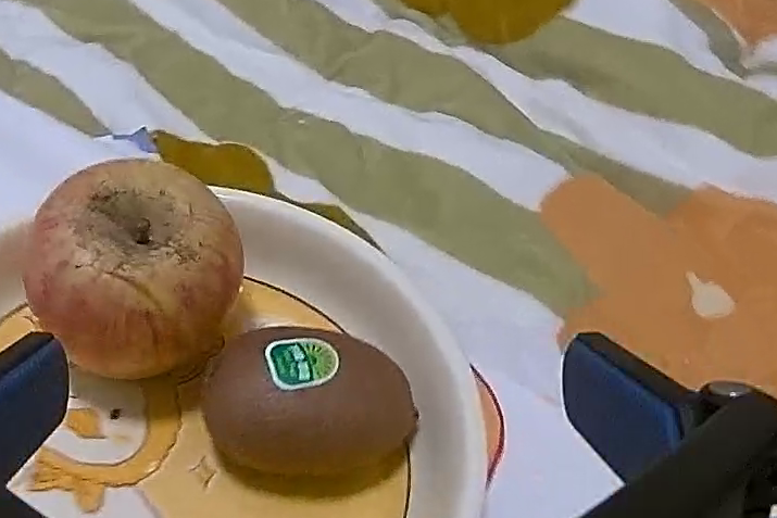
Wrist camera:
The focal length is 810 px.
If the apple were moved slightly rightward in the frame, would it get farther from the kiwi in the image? no
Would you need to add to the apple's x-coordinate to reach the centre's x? yes
